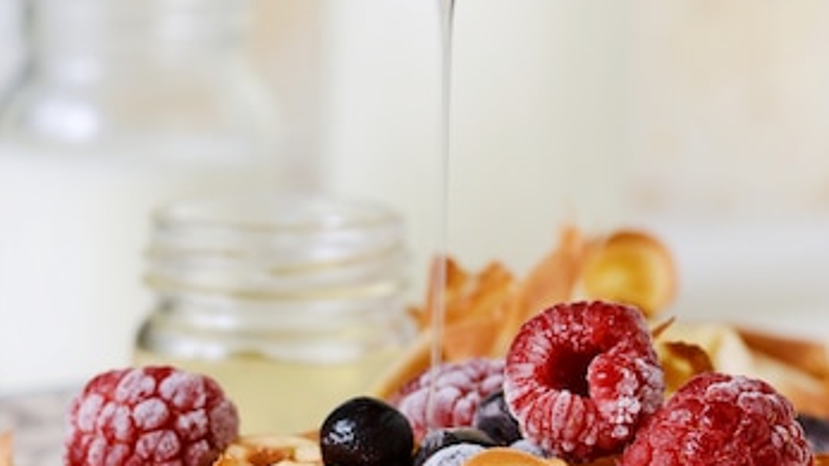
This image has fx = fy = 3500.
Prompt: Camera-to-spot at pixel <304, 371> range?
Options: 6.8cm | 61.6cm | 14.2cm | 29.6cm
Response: 61.6cm

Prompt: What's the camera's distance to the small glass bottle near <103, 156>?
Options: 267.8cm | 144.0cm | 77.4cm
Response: 77.4cm

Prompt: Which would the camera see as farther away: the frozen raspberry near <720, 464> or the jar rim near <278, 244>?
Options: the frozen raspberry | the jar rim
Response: the jar rim

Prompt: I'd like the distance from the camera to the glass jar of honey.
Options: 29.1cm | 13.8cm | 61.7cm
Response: 61.7cm

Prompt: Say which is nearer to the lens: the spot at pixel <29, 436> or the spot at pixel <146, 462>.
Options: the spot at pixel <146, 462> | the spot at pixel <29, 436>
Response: the spot at pixel <146, 462>

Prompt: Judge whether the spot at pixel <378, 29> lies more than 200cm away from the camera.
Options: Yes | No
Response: No

